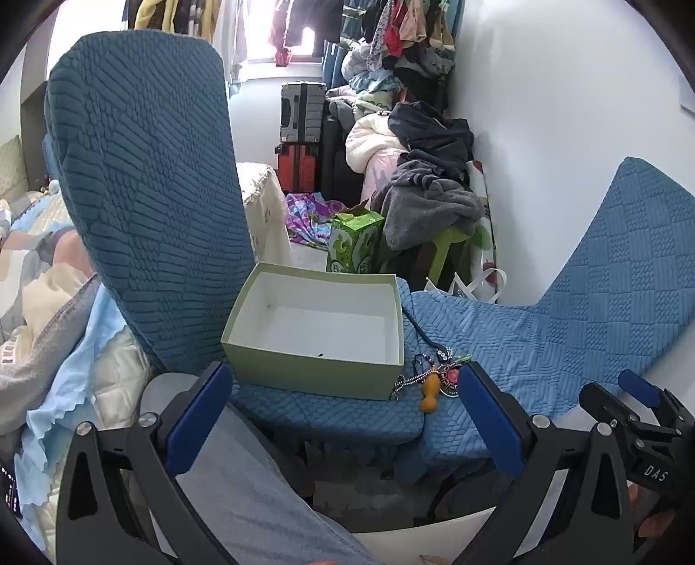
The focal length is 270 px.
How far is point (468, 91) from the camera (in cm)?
101.4
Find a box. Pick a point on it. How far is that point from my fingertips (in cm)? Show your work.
Where the fingertips would meet: pixel (343, 356), depth ≈ 13.1 cm
Box: pixel (317, 332), depth ≈ 47.9 cm
Ahead = object depth − fingertip depth = 47.9 − 13.1 = 34.8 cm
Right of the fingertips ≈ -4.8 cm
Down from the fingertips ≈ 4.8 cm
Distance = √(ahead² + right² + down²) = √(34.8² + (-4.8)² + 4.8²) = 35.5 cm
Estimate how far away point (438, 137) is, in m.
0.937
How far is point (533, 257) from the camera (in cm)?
69.4
